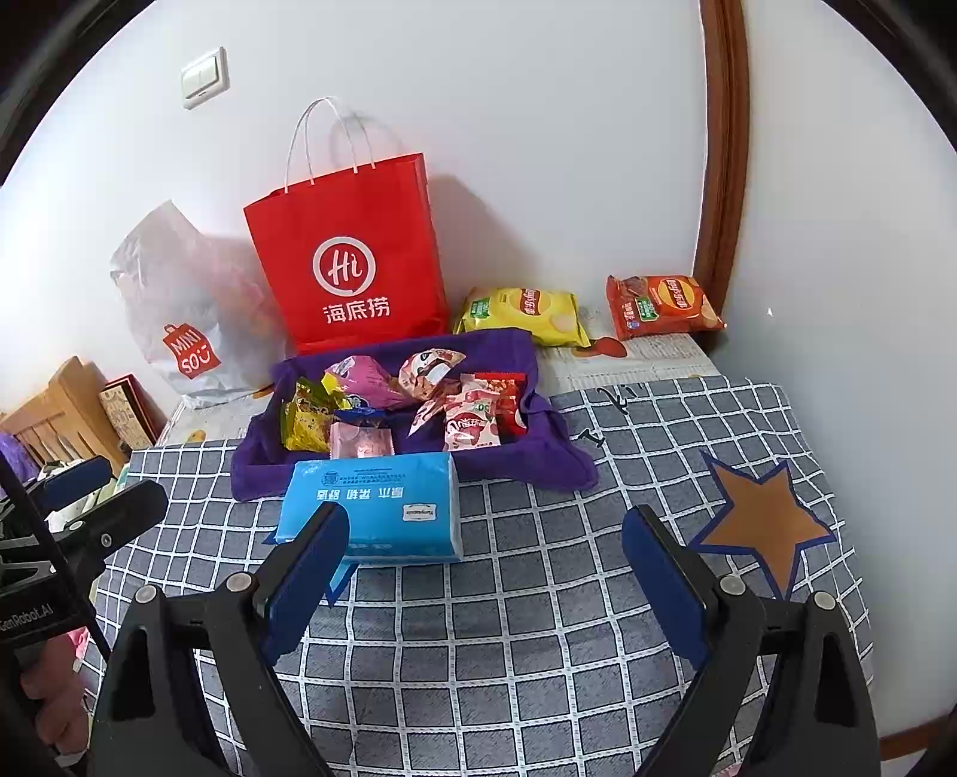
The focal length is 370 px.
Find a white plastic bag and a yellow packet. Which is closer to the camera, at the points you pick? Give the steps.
White plastic bag: at (204, 319), depth ~ 37.9 cm
Yellow packet: at (546, 314), depth ~ 51.5 cm
Comparison: 37.9 < 51.5
Answer: white plastic bag
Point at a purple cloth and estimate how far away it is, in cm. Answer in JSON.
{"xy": [543, 457], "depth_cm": 34.0}
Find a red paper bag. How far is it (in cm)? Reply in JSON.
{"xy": [344, 244], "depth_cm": 39.6}
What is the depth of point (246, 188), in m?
0.401
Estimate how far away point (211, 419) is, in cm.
46.3
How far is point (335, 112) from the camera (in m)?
0.356
